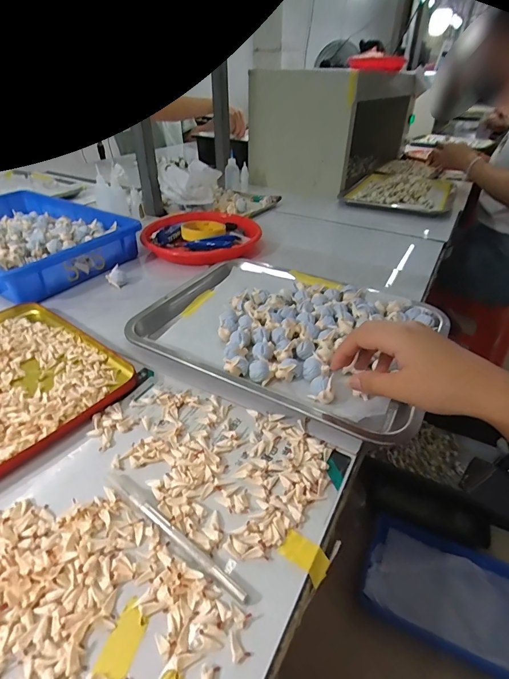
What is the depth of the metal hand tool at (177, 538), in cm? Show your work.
Edges: (112, 471), (248, 600)
True span parallel to the image plane ≈ 14.0 cm
Apparent span = √((248 - 112)² + (600 - 471)²) = 187 px
Focal length ≈ 370 px
Distance = focal length × true span / apparent span = 370 × 14.0 / 187 = 27.7 cm
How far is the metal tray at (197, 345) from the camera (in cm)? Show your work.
Edges: (136, 314), (418, 430)
True span parallel to the image plane ≈ 39.0 cm
Apparent span = √((418 - 136)² + (430 - 314)²) = 305 px
Distance = focal length × true span / apparent span = 370 × 39.0 / 305 = 47.3 cm
